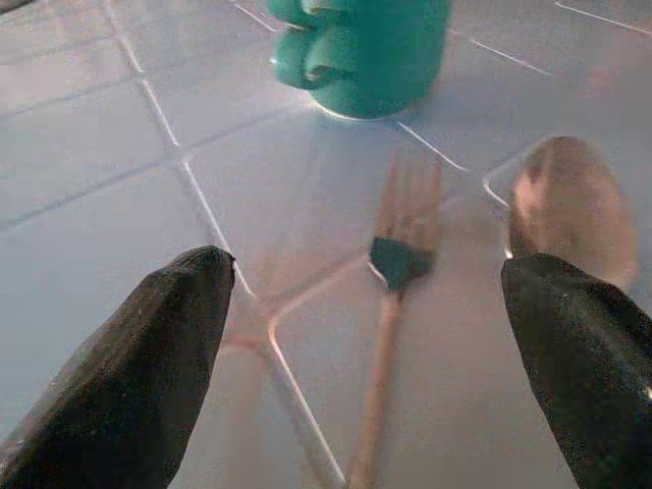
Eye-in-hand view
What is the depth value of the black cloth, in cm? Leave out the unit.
no black cloth visible

Work out how far point <645, 59> is from point <124, 331>. Answer in cm. Leave out the unit.
32.0

Where in the image can you see the fork?
<392, 306>

